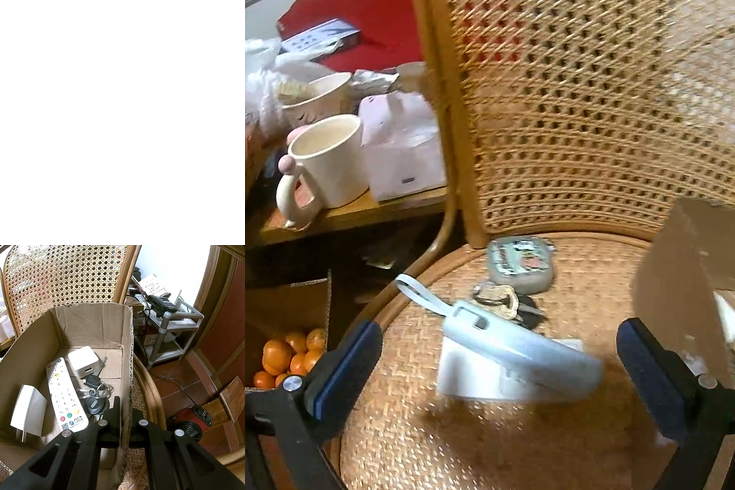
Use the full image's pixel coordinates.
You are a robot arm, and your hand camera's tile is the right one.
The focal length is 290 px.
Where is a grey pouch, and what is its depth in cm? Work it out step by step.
Position in the image: (521, 260)
Endpoints: (486, 265), (553, 265)
Size in the image = 553 - 486 = 67 px
Real size ≈ 5.7 cm
Distance = focal length · real size / size in the image = 290 · 5.7 / 67 = 24.7 cm
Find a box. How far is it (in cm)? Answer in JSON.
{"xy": [715, 260], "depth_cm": 22.8}
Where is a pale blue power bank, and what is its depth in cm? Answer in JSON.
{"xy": [518, 345], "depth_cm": 17.8}
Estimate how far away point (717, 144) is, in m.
0.221
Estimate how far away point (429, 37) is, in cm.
17.8
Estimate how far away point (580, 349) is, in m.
0.207
